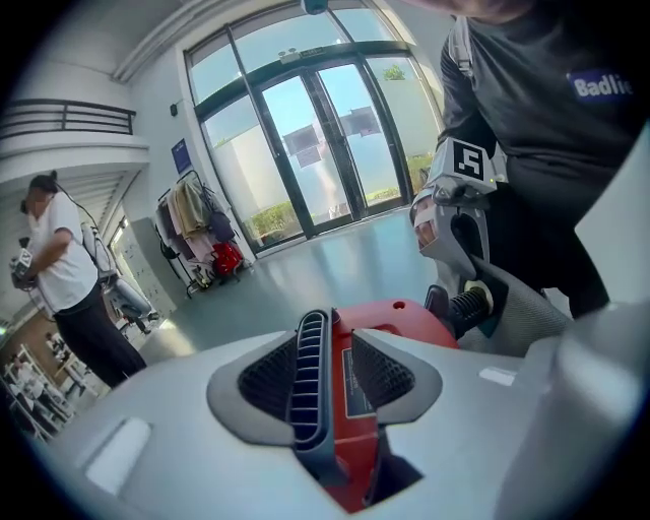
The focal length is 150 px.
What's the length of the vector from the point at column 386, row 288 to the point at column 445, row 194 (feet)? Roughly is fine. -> 3
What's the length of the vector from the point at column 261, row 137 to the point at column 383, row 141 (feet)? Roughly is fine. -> 5
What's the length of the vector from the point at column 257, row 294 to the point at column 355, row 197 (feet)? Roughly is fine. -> 6
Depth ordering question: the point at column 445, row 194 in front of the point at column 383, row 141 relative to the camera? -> Yes.
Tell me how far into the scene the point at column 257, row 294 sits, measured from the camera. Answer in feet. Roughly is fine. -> 4
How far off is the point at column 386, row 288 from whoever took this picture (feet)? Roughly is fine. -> 3
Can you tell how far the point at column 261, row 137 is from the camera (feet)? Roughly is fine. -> 6
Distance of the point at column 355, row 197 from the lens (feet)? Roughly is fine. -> 7
